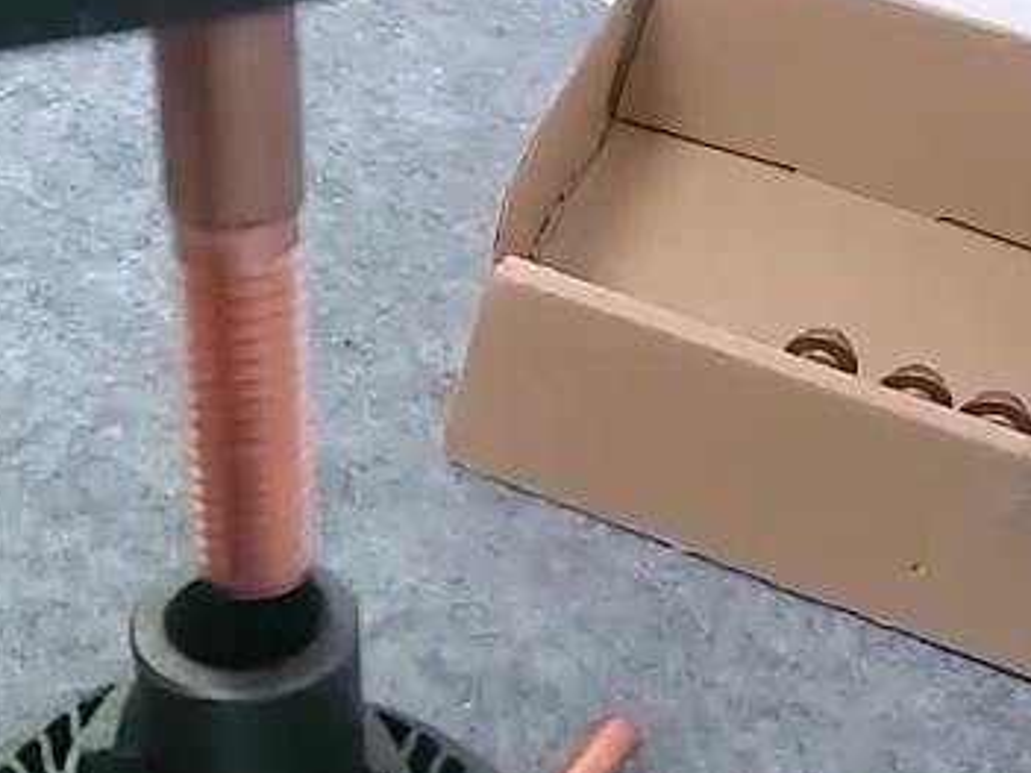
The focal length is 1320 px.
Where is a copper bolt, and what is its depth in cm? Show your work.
Location: (224, 74)
Edge pixels: (223, 23), (268, 594)
Span in the image = sqrt((268 - 223)^2 + (594 - 23)^2) = 573 px
True span ≈ 4.2 cm
Distance from the camera = focal length * true span / span in the image = 1320 * 4.2 / 573 = 9.7 cm
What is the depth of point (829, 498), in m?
0.31
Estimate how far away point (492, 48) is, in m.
0.49
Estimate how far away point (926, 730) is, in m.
0.32
